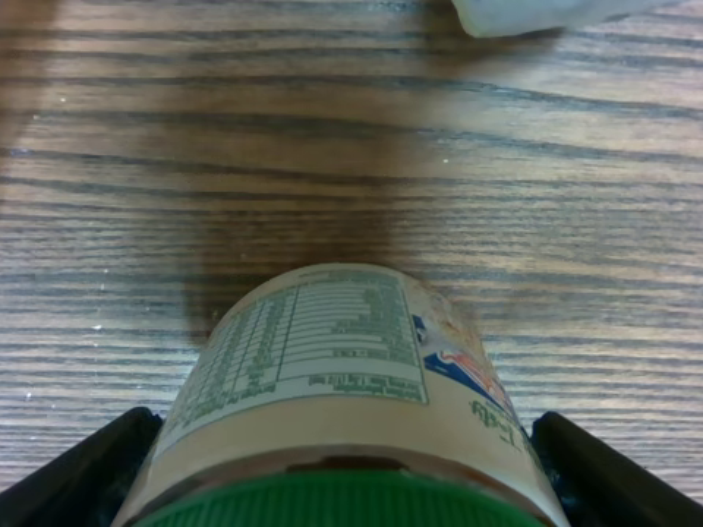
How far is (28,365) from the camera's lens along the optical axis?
0.380ft

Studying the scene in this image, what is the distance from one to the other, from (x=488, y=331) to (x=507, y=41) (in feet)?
0.209

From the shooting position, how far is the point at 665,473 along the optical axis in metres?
0.130

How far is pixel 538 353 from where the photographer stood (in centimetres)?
11.6

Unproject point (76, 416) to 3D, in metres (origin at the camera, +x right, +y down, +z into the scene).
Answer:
(-0.070, 0.039, 0.121)

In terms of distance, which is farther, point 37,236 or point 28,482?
point 37,236

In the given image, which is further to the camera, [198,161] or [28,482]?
[198,161]

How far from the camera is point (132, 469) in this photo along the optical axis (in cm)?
8.4

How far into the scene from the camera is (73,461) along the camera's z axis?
7.1 centimetres

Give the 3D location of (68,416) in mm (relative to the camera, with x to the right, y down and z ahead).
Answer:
(-72, 39, 121)

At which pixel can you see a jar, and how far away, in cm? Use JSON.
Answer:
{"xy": [336, 382], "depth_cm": 7.0}

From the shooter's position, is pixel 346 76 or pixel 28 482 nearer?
pixel 28 482

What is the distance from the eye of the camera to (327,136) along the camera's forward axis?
9.7 cm

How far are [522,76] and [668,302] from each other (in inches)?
2.56

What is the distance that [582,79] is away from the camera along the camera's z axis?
0.306 ft

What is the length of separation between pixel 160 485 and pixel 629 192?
104 mm

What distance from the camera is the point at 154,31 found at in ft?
0.294

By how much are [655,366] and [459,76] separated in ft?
0.288
